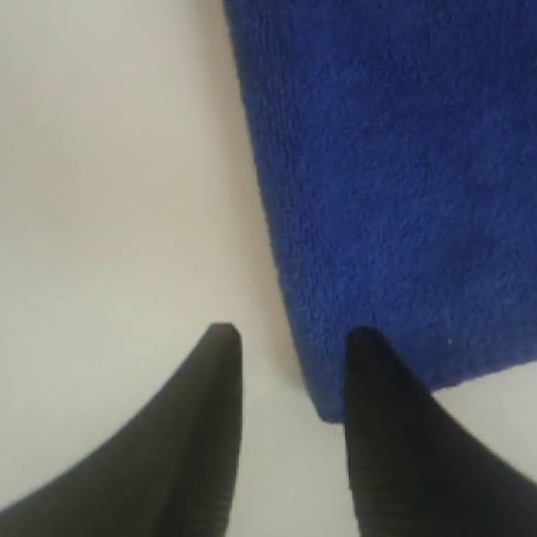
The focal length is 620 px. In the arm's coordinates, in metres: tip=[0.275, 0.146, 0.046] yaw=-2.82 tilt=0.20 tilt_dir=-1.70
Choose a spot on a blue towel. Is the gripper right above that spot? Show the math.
Blue towel: pixel (473, 101)
Where the gripper would land: (273, 298)
Error right in the picture ~ 0.049 m
Error up in the picture ~ 0.052 m
Picture right, in the arm's axes = (cos(yaw), sin(yaw)) = (cos(-2.82), sin(-2.82)) = (-0.949, -0.316)
Picture up, in the arm's axes = (-sin(yaw), cos(yaw)) = (0.316, -0.949)
Move = error right * picture right + error up * picture up = 0.049 * (-0.949, -0.316) + 0.052 * (0.316, -0.949) = (-0.030, -0.065) m
Target = tip + move = (0.275, 0.146) + (-0.030, -0.065) = (0.245, 0.081) m
Length of the move = sqrt((-0.030)**2 + (-0.065)**2) = 0.072 m
Lined up (within 0.02 m)? 0.072 >= 0.02, so no
